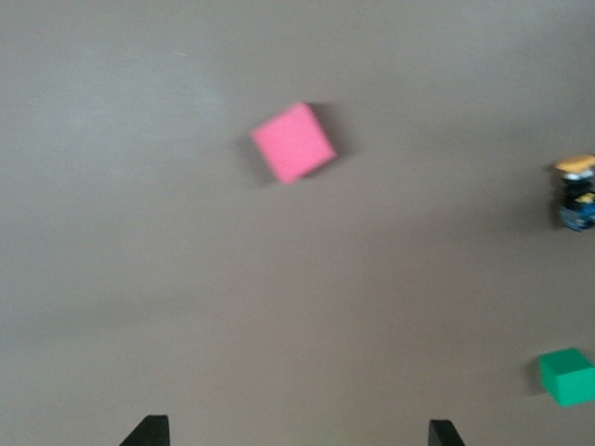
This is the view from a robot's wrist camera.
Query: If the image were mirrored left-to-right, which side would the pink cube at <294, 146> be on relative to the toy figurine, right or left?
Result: Right.
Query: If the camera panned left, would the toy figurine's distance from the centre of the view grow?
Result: Yes.
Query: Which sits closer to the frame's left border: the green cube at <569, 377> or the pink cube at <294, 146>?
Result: The pink cube.
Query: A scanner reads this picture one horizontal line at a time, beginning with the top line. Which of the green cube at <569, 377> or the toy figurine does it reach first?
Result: The toy figurine.
